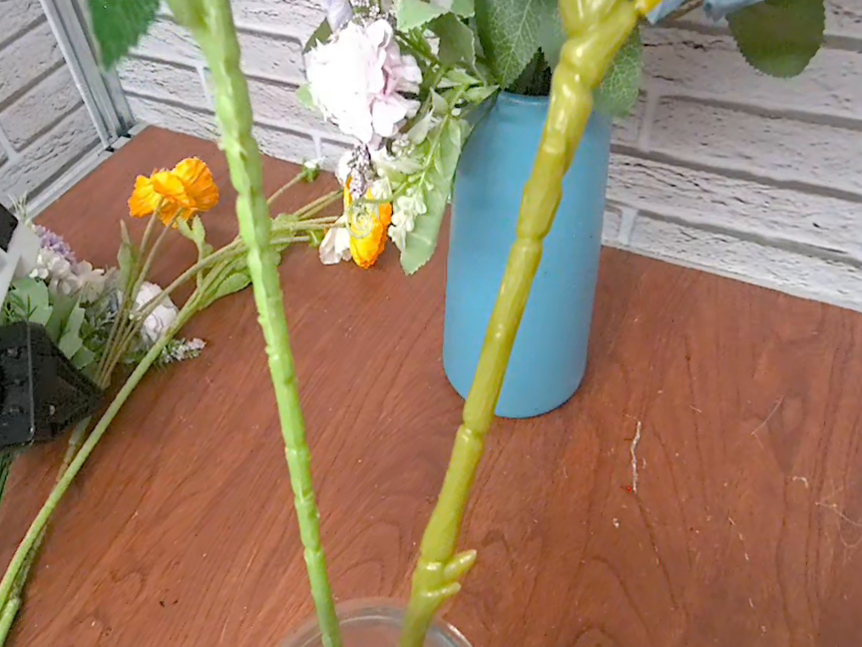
If I tell someone standing where the camera is to look left of the white flower at 364,83 to find the blue vase, is that correct advice?
no

If the photo is flipped horizontally, on which side of the blue vase would the white flower at 364,83 appear: right or left?
right

